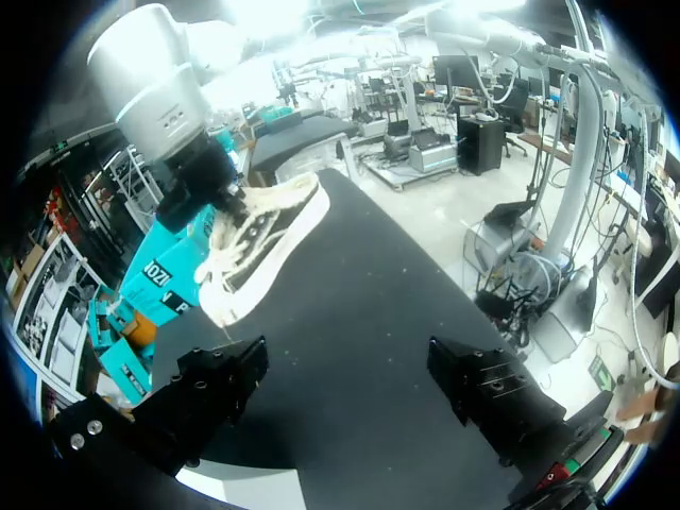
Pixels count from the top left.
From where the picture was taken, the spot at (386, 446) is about 20.0 centimeters away.
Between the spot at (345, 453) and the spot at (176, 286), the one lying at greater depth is the spot at (176, 286).
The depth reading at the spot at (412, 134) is 166.4 centimeters.
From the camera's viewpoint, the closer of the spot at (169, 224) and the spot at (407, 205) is the spot at (169, 224).
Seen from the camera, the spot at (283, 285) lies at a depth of 42.5 centimeters.
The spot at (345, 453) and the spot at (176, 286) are 46.2 centimeters apart.
